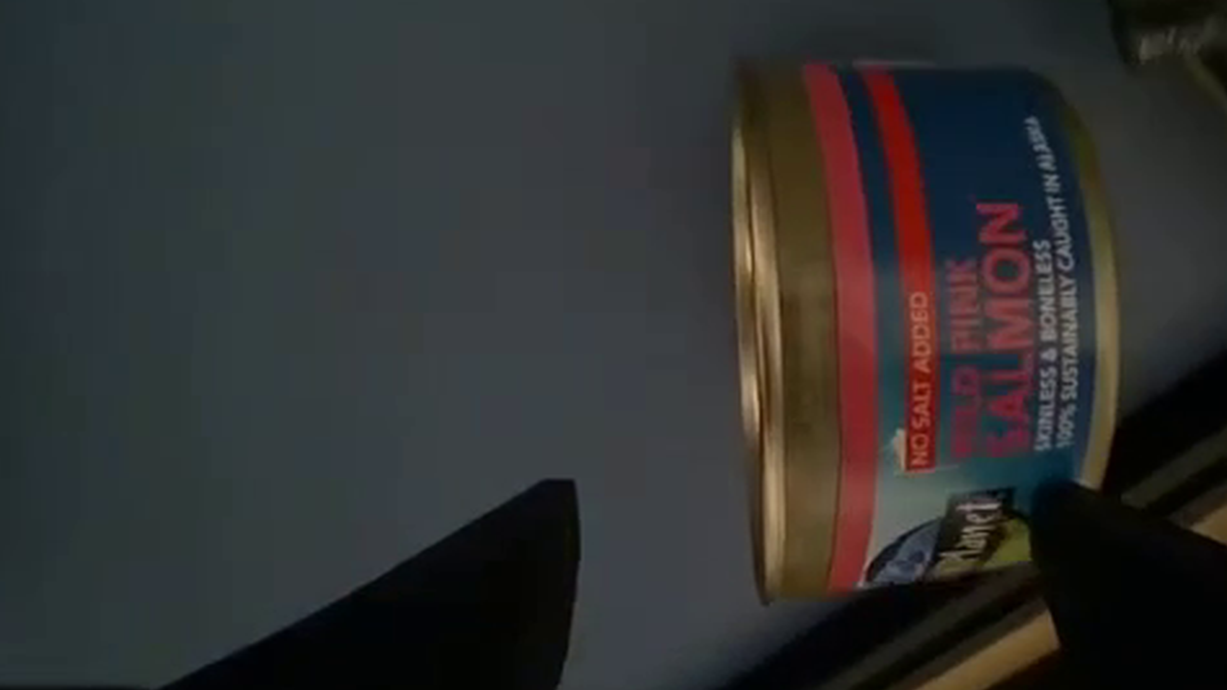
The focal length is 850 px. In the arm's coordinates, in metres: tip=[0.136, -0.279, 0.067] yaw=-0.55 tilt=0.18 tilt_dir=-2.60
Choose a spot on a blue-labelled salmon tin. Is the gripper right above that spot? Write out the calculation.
Blue-labelled salmon tin: pixel (920, 324)
Spot straight below the gripper: (816, 480)
Gap right in the image ~ 0.012 m
Gap up in the image ~ 0.021 m
Image right, in the arm's axes = (cos(yaw), sin(yaw)) = (cos(-0.55), sin(-0.55)) = (0.853, -0.523)
Image up, in the arm's axes = (-sin(yaw), cos(yaw)) = (0.523, 0.853)
Move = gap right * image right + gap up * image up = 0.012 * (0.853, -0.523) + 0.021 * (0.523, 0.853) = (0.021, 0.012) m
Goal = tip + move = (0.136, -0.279) + (0.021, 0.012) = (0.157, -0.267) m
Distance to move = sqrt(0.021**2 + 0.012**2) = 0.024 m
Lined up (within 0.02 m)? 0.024 >= 0.02, so no
